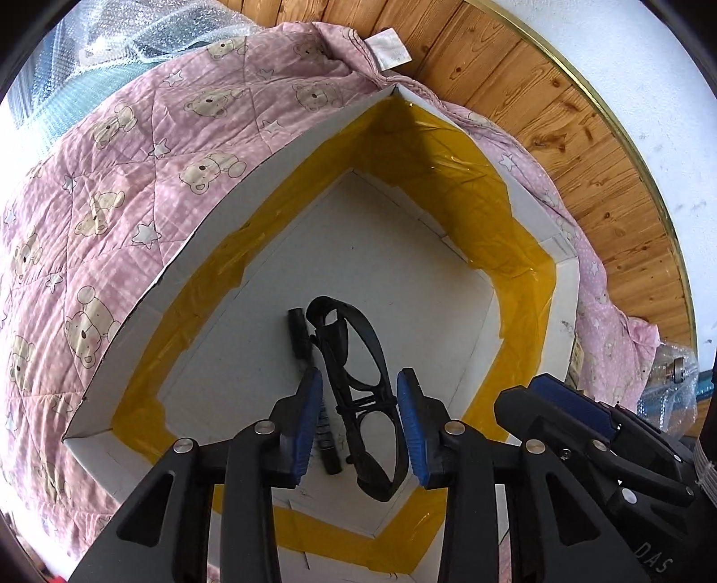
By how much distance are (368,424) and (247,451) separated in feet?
0.54

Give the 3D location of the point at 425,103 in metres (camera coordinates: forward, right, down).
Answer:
(0.171, 0.053, -0.158)

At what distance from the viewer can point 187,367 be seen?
0.574 ft

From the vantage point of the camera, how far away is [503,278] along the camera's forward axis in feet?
0.91

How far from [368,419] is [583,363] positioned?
1.303 feet

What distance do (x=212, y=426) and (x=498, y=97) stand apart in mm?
515

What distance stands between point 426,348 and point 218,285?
7.29 inches

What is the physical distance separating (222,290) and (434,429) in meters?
0.16

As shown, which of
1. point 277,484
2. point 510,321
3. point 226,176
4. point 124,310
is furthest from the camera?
point 510,321

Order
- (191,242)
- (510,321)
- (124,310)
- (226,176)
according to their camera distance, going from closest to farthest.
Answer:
(191,242) → (124,310) → (226,176) → (510,321)

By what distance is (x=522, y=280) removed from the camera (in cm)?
25.5

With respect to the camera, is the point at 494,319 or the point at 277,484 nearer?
the point at 277,484

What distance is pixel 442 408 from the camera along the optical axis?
90 mm

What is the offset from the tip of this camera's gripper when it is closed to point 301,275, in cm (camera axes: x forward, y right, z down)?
(9.4, -4.7, -5.9)

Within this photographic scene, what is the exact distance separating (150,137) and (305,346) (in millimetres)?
286

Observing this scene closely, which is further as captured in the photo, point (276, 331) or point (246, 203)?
point (276, 331)

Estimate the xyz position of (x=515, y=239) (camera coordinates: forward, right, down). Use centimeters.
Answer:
(23.0, 15.2, -6.2)

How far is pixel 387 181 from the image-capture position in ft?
0.86

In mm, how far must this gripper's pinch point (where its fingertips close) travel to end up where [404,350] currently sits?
120

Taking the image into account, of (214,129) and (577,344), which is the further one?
(577,344)

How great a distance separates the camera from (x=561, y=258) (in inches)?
8.14

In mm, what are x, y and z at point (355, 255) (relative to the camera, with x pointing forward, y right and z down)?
(247, -3, -44)

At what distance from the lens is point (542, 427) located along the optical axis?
3.14 inches

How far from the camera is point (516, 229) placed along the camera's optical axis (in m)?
0.22

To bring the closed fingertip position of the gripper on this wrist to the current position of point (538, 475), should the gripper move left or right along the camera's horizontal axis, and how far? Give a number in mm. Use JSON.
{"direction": "right", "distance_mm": 50}

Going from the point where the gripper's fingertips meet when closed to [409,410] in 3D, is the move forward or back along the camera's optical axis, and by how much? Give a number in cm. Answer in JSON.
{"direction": "back", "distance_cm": 3.6}

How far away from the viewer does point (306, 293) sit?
224mm
